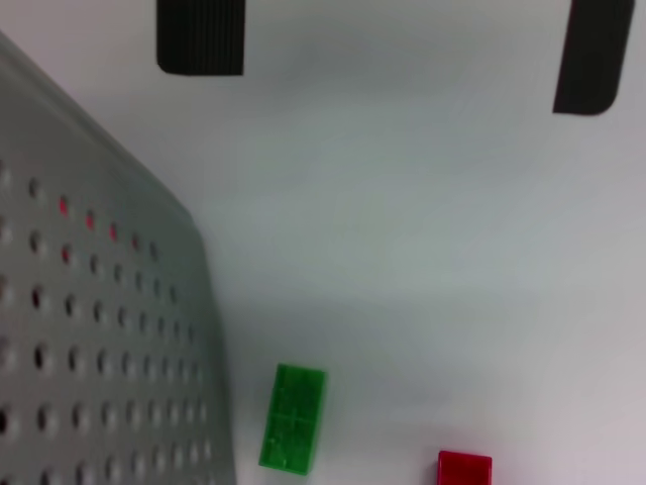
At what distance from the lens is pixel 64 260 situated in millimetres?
117

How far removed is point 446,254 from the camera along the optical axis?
206 mm

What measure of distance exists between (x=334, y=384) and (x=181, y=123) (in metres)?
0.11

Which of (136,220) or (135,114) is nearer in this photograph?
(136,220)

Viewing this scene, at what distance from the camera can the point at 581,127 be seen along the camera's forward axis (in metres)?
0.21

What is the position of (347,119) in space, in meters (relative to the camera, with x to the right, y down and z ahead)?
(0.011, -0.046, 0.222)

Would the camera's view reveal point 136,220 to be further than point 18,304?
Yes

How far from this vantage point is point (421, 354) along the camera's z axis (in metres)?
0.20

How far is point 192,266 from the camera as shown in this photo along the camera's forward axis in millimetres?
191

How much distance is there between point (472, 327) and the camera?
199 millimetres

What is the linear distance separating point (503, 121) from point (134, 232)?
13.1 cm

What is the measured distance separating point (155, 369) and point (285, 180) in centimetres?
9.5

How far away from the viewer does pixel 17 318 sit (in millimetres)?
100

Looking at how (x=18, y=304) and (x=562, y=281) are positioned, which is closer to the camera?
(x=18, y=304)

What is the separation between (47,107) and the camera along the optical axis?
0.12m

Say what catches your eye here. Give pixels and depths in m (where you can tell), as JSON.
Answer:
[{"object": "red block", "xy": [463, 471]}, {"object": "green block", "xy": [294, 417], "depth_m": 0.192}]

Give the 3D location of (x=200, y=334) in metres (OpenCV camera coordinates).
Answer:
(-0.034, 0.026, 0.183)
